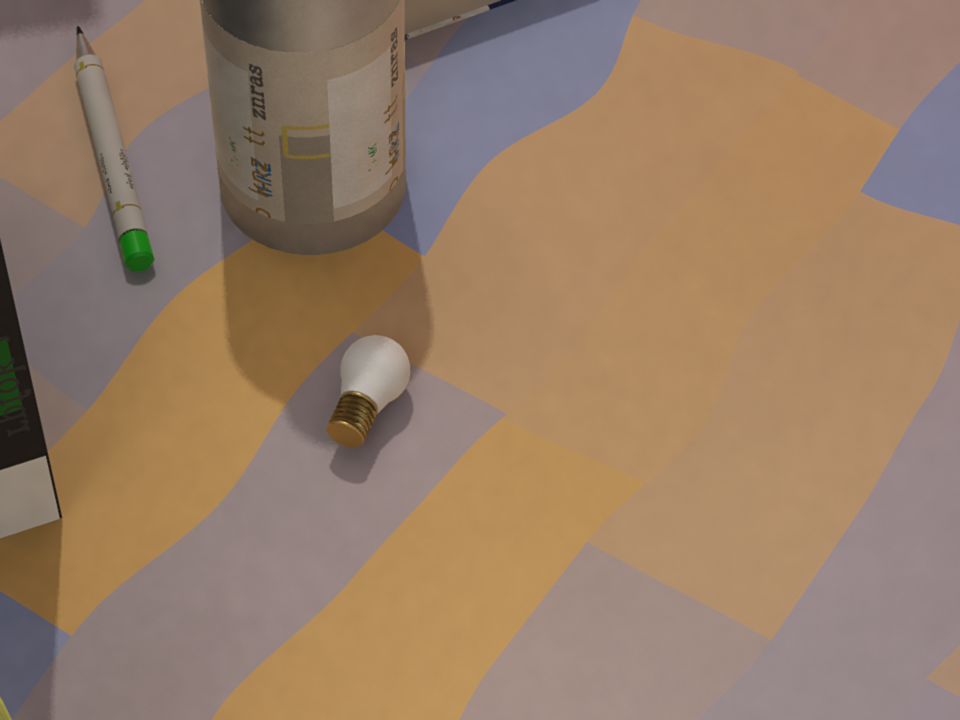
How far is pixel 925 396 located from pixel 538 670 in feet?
0.494

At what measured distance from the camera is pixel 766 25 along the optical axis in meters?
0.804

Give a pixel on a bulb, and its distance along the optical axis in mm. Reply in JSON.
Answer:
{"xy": [367, 386], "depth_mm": 689}

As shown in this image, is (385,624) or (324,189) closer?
(385,624)

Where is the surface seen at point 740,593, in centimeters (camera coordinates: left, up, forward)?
(-7.3, -6.6, 66.8)

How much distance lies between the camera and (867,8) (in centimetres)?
81.0

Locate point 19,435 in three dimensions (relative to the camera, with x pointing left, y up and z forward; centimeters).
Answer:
(12.4, -2.0, 64.2)

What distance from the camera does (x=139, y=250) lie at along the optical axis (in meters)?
0.728

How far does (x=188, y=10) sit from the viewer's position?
80.3 cm

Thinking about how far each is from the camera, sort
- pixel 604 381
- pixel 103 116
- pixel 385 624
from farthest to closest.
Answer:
pixel 103 116, pixel 604 381, pixel 385 624

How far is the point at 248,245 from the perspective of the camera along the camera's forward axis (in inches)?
29.19

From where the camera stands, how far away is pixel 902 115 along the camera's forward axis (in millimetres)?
780

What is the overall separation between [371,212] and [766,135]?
0.444 ft

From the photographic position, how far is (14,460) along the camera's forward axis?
2.129 feet

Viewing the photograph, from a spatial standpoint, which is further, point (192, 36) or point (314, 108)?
point (192, 36)

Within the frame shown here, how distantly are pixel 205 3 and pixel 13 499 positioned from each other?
15.0 centimetres

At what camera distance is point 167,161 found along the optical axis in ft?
2.500

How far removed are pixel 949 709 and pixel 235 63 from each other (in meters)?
0.270
